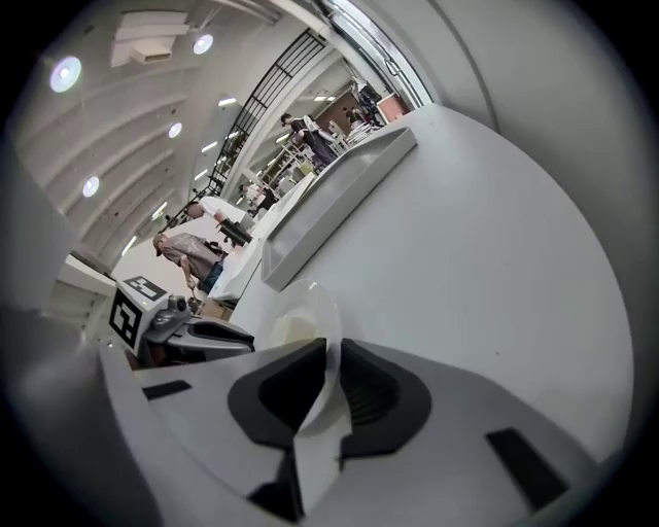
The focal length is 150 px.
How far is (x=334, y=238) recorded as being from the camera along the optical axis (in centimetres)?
21.6

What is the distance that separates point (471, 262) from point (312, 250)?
186 millimetres

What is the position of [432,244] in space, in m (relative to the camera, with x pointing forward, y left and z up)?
(0.107, -0.078, 0.015)

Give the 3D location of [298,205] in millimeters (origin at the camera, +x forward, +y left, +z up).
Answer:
(401, 91, 158)

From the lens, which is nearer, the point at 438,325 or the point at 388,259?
the point at 438,325

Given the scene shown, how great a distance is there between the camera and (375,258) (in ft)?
0.46

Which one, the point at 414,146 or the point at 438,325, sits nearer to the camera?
the point at 438,325

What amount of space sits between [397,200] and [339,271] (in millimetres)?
107

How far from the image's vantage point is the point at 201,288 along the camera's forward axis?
128.95 inches

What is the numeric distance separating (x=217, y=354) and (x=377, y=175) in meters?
0.32

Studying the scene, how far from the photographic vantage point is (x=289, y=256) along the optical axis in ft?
0.71

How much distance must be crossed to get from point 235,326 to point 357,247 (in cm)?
20.8

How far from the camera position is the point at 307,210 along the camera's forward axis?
367mm

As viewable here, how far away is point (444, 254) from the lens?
96mm

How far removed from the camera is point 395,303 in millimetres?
103

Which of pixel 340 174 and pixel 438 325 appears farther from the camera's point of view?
pixel 340 174

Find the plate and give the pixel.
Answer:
(310, 308)

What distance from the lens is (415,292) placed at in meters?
0.10
